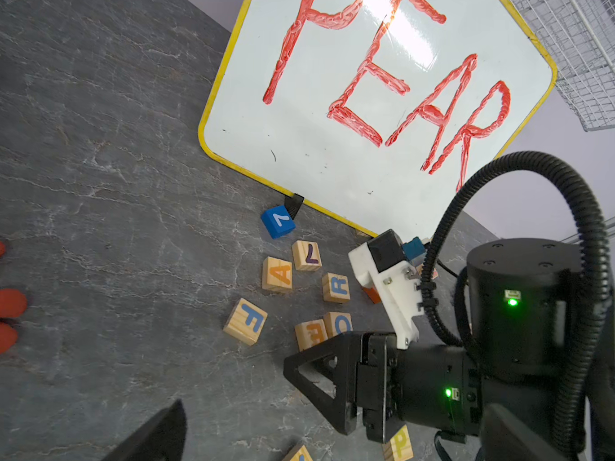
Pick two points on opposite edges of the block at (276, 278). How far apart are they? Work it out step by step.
Actual span ~ 3.3 cm
Edge pixels: (276, 291), (278, 259)
Apparent span = sqrt((278 - 276)**2 + (291 - 259)**2) = 32 px
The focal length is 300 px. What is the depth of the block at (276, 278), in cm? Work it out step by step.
Depth = focal length * actual span / apparent span = 300 * 3.3 / 32 = 30.9 cm
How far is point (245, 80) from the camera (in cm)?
30.2
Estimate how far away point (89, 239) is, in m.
0.248
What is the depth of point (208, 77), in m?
0.406
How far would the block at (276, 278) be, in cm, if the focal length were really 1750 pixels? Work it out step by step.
Depth = focal length * actual span / apparent span = 1750 * 3.3 / 32 = 180.5 cm
